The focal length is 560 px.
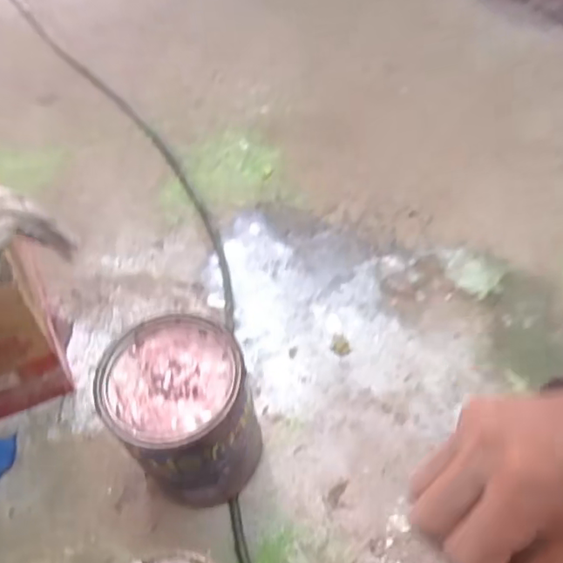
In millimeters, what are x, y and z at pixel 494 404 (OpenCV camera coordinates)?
(115, 68, 309)

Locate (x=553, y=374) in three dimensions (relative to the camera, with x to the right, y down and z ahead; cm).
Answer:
(38.8, 13.4, 82.1)

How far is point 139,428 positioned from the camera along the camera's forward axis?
0.558 metres

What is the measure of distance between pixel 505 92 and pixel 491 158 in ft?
0.631

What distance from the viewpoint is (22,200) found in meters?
0.664

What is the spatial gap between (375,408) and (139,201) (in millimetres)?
568

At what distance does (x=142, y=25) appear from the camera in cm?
138.5

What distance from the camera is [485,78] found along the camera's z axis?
1214mm

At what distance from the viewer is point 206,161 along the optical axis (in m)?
1.090

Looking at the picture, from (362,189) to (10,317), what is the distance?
25.50 inches

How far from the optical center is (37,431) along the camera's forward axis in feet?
2.462

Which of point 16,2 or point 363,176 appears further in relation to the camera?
point 16,2

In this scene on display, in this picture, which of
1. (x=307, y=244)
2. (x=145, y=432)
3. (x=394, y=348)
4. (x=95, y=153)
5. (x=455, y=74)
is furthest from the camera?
(x=455, y=74)

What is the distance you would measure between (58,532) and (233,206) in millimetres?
595

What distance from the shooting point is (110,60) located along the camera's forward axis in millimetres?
1277

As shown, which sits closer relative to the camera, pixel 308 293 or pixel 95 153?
pixel 308 293

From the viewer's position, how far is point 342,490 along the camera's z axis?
0.721 meters

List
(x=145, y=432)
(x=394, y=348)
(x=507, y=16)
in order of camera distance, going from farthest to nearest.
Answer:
(x=507, y=16) → (x=394, y=348) → (x=145, y=432)

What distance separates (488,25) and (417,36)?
168 millimetres

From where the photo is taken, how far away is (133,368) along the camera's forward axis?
606 mm

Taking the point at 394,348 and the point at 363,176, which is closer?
the point at 394,348

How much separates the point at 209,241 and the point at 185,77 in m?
0.459

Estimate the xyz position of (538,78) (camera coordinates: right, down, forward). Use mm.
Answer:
(520, -410, 1205)
